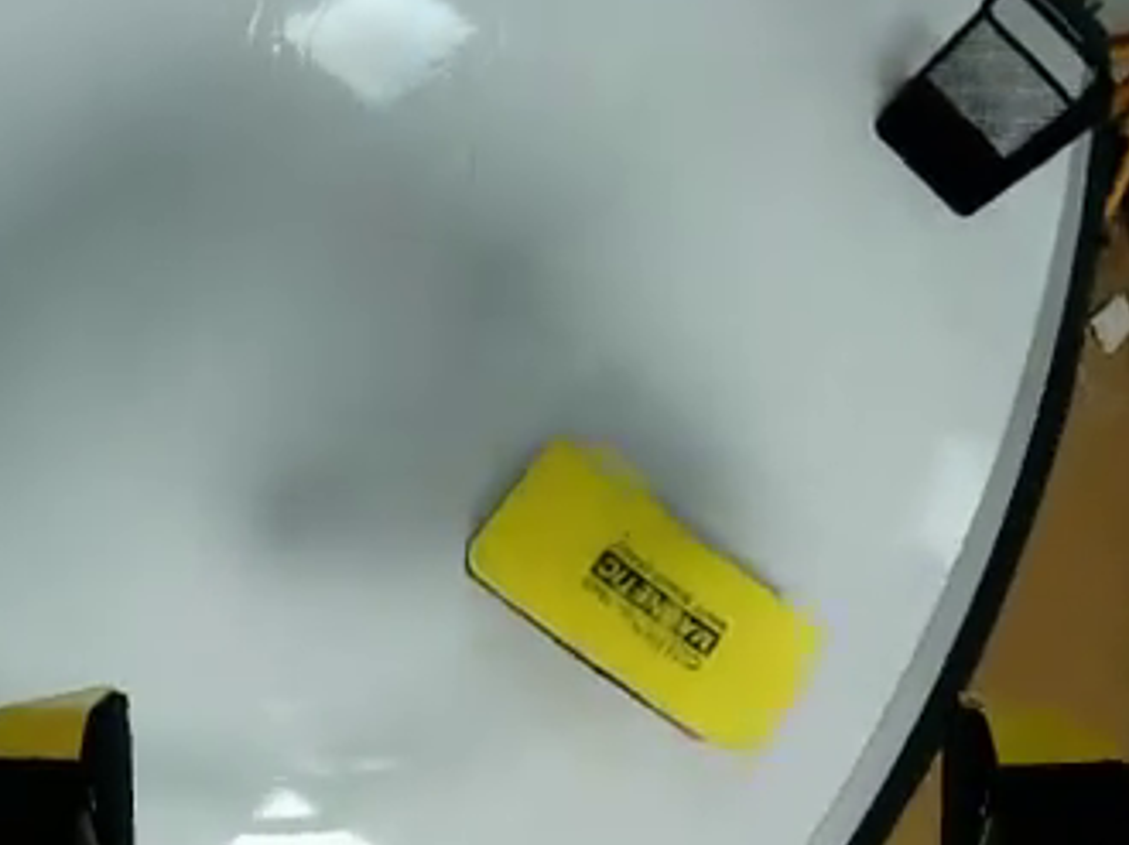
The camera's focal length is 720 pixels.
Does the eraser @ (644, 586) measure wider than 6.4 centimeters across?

no

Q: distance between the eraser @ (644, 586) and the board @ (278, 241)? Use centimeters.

It's about 17 centimeters.

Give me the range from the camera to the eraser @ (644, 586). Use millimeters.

Roughly 204 millimeters.

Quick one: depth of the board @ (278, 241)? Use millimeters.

239 millimeters.

